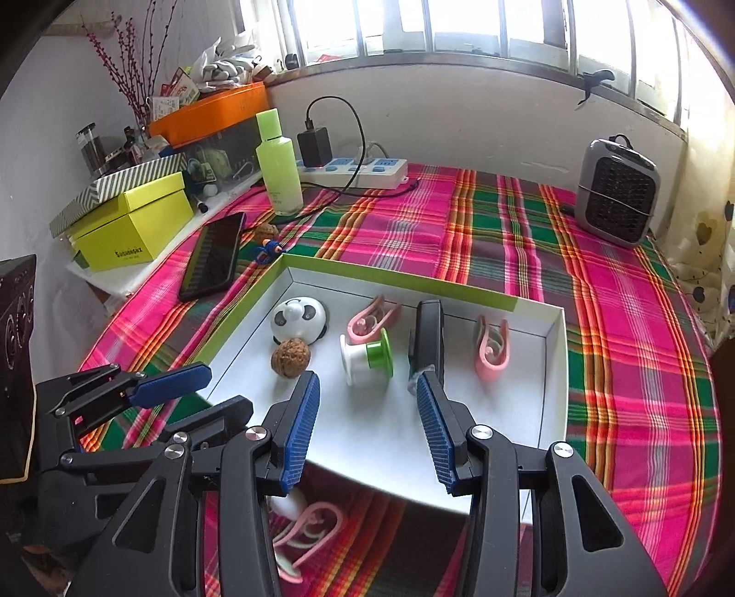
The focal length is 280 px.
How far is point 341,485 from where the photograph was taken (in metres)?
0.146

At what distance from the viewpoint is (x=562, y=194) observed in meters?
0.356

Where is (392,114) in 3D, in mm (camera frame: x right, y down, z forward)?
(54, -390, 468)

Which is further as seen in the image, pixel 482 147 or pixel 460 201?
pixel 482 147

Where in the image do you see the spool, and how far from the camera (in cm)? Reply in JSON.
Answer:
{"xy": [368, 356], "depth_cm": 17.7}

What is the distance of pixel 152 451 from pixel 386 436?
13.2cm

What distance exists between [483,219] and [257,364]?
11.74 inches

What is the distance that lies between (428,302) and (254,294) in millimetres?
140

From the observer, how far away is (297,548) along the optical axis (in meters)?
0.111

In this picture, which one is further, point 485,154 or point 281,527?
point 485,154

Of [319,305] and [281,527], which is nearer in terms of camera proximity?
[281,527]

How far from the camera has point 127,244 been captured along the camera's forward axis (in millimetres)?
343

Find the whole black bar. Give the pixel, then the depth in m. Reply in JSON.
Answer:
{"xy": [428, 340], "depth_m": 0.176}

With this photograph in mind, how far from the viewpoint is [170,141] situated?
42.4 centimetres

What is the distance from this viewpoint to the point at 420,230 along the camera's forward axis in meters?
0.298

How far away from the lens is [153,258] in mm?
367

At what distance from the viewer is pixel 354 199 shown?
14.93 inches

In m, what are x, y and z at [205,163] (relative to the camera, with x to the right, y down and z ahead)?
(-0.337, -0.306, 0.470)

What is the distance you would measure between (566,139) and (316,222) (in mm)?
490
